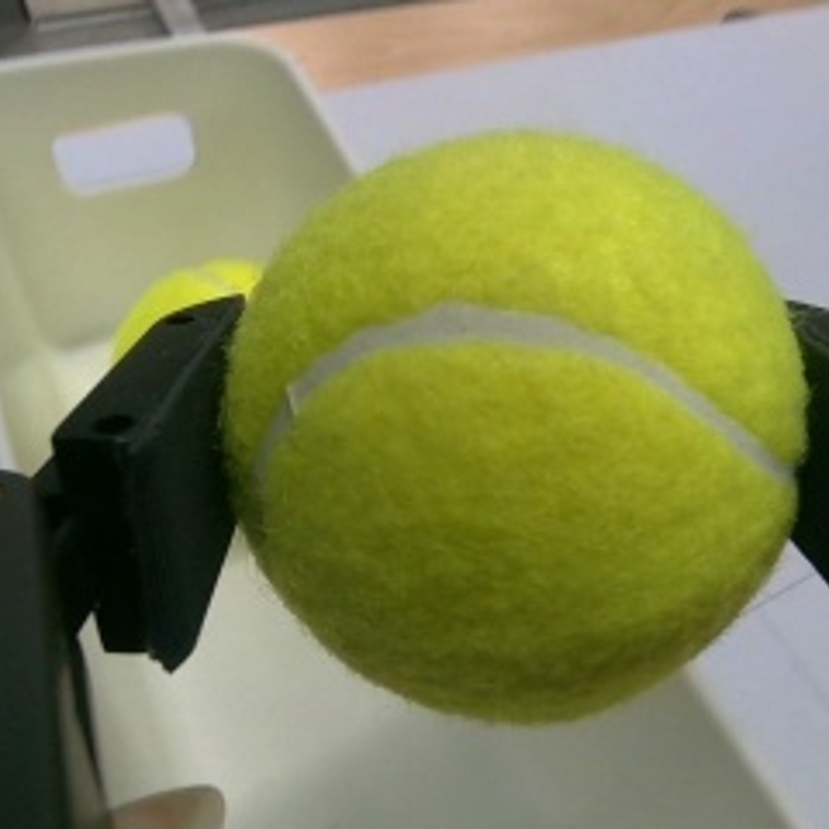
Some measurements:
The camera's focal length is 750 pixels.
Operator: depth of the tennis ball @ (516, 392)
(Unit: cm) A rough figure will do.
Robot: around 6cm
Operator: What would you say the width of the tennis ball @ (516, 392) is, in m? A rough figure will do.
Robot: around 0.05m
